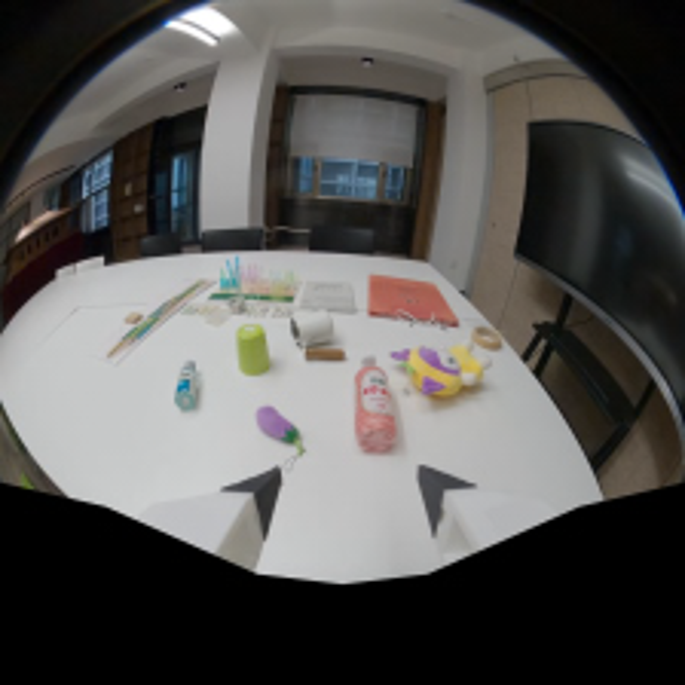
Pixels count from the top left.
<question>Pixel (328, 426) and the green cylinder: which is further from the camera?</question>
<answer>The green cylinder.</answer>
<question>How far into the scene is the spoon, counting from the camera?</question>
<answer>Not found.</answer>
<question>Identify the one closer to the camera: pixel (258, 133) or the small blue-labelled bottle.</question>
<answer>The small blue-labelled bottle.</answer>
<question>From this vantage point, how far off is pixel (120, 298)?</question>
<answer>84.3 cm.</answer>
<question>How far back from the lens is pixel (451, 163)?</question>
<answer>244.5 cm.</answer>
